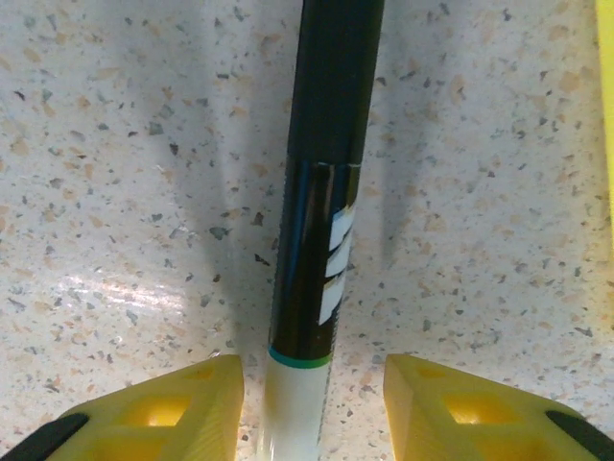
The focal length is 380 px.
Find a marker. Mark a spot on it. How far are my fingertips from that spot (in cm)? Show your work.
Where the fingertips would meet: pixel (314, 374), depth ≈ 9.3 cm
Marker: pixel (340, 29), depth ≈ 6.6 cm
Ahead = object depth − fingertip depth = 6.6 − 9.3 = -2.7 cm
Right of the fingertips ≈ 0.4 cm
Down from the fingertips ≈ -7.1 cm
Total distance = √(ahead² + right² + down²) = √((-2.7)² + 0.4² + (-7.1)²) = 7.6 cm
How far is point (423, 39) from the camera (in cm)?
7.7
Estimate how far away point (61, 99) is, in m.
0.080
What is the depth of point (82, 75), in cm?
7.8
